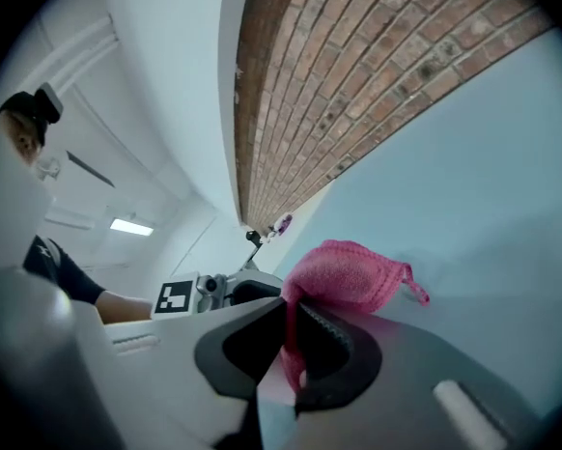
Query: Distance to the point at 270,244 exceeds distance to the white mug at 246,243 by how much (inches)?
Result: No white mug in this image.
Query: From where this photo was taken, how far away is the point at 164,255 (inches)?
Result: 128.0 inches.
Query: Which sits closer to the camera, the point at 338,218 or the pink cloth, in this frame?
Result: The pink cloth.
